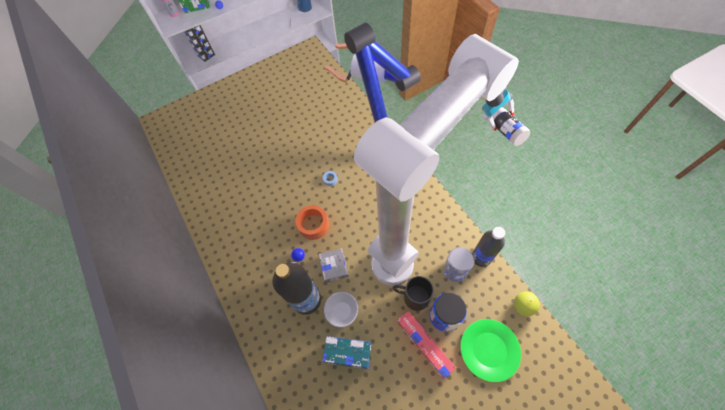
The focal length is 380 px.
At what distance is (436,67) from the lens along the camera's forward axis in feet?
7.976

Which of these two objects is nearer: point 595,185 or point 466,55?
point 466,55

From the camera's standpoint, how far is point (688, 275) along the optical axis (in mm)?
1929

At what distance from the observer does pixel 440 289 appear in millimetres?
1152

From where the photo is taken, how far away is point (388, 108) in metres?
2.514

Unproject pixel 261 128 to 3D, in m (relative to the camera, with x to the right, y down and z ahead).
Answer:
(-0.388, -0.293, 1.463)

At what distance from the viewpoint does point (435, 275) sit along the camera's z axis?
1.172 m

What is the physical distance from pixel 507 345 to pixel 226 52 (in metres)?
1.997

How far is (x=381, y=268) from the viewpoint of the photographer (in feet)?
3.789

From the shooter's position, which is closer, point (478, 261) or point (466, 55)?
point (466, 55)

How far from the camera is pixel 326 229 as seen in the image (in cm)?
123.7

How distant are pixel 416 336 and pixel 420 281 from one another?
0.151 metres

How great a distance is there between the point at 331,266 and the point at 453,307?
1.259ft

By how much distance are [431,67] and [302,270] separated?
186.8 cm

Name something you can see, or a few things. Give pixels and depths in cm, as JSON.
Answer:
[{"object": "bottle", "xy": [297, 288], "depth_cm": 92.5}, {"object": "bowl", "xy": [340, 309], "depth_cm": 113.7}, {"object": "box", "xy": [426, 345], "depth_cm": 104.9}]

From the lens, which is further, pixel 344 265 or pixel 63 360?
pixel 63 360

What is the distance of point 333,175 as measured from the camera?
1.342 m

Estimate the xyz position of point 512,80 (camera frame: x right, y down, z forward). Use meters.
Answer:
(1.007, -0.835, 2.562)
